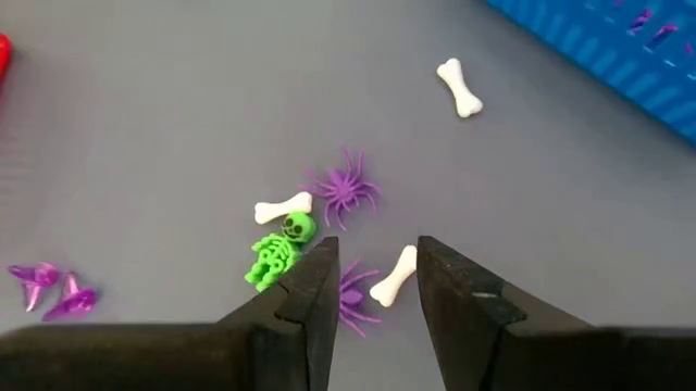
Q: To nest the white bone at pixel (394, 276) onto the green skeleton at pixel (276, 252), which horizontal direction must the white bone at pixel (394, 276) move as the camera sees it: right or left?
A: Left.
Q: The arm must reach the green skeleton at pixel (276, 252), starting from the white bone at pixel (394, 276); which direction across the image is that, left or right?
A: Left.
